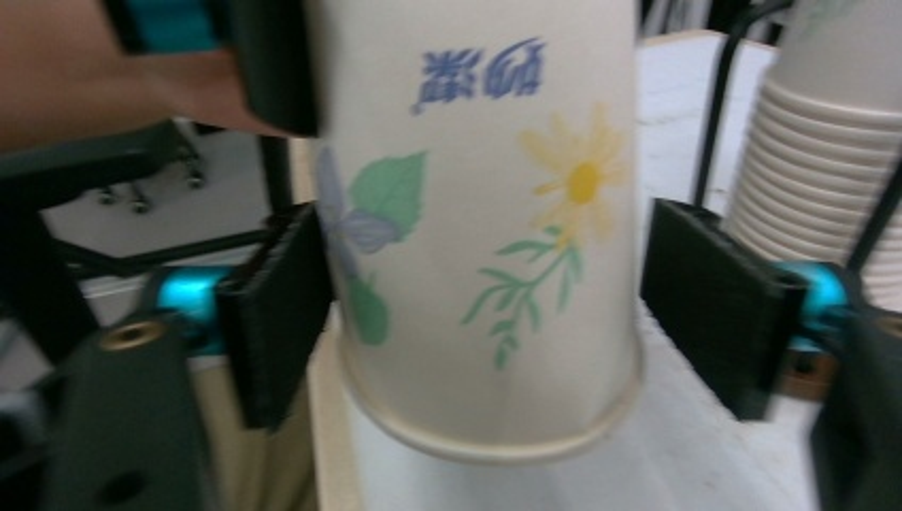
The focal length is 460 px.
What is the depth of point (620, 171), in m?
0.078
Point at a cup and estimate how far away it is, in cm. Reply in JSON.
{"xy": [479, 213], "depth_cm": 7.4}
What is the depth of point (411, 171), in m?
0.073
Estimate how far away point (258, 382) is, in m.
0.075
